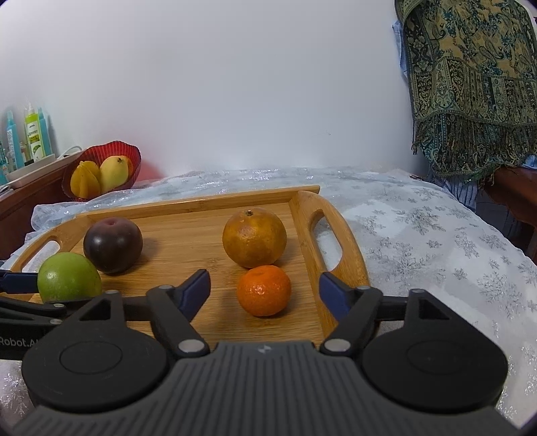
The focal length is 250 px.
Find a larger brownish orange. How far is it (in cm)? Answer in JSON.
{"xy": [254, 236], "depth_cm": 18.6}
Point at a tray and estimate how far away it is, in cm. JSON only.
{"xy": [181, 232], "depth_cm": 27.9}
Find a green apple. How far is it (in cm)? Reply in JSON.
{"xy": [66, 276], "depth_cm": 13.3}
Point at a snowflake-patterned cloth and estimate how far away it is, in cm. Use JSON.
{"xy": [416, 236], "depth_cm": 24.2}
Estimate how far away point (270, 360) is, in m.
0.052
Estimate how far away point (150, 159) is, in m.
0.637
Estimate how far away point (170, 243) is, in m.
0.258
